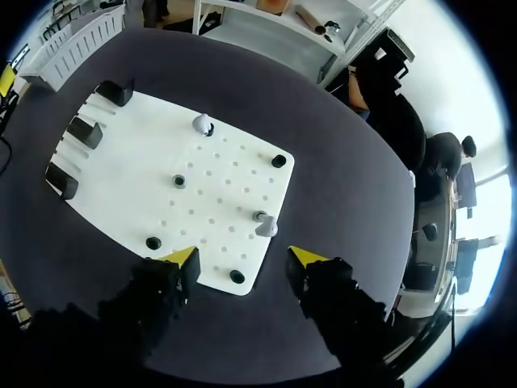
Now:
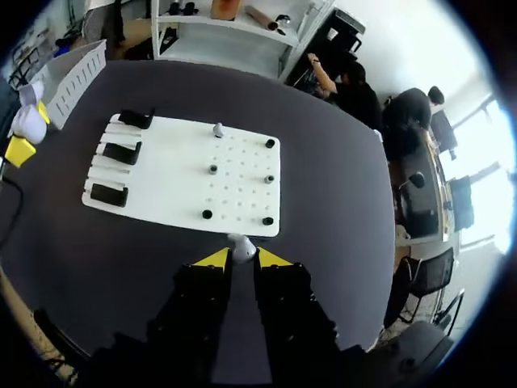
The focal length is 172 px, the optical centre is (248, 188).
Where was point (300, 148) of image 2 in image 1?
[320, 177]
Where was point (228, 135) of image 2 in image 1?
[220, 135]
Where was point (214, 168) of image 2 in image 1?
[182, 180]
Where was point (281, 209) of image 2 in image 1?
[265, 261]
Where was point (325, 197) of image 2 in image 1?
[333, 253]
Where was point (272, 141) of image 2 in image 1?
[283, 159]
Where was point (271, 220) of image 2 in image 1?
[242, 277]
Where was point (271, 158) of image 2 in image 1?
[274, 184]
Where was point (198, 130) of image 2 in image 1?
[183, 120]
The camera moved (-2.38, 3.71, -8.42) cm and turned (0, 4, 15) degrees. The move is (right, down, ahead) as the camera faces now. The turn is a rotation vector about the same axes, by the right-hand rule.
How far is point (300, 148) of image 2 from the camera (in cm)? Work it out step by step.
Same point in image 1: (320, 177)
Lens distortion: too large to triangulate
Estimated depth ≈ 29.3 cm
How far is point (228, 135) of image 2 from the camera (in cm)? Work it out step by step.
Same point in image 1: (220, 135)
Lens distortion: small
With the camera's turn undone = (220, 135) rotated by (0, -4, -15) degrees = (195, 145)
Parallax in x = 195 - 228 = -33 px
Pixels from centre = 195 - 248 = -53 px
Depth = (focal length · move right - pixels from centre · move ahead) / parallax = (172 · (-2.38) - (-53) · (-8.42)) / (-33) = (-409.36 - 446.26) / (-33) = -855.62 / (-33) = 25.9 cm
